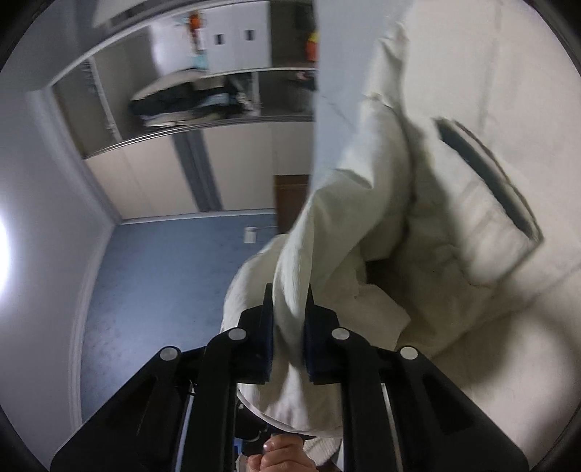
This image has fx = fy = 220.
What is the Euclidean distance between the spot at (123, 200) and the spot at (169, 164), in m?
It's about 0.810 metres.
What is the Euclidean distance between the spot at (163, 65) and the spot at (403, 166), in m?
It's about 2.072 metres.
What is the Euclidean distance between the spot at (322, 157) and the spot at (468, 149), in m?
It's about 0.717 metres.
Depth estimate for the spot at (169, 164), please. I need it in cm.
154.0 centimetres or so.
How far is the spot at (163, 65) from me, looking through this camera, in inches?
It's 47.6 inches away.
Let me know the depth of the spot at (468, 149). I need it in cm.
9.3 centimetres.
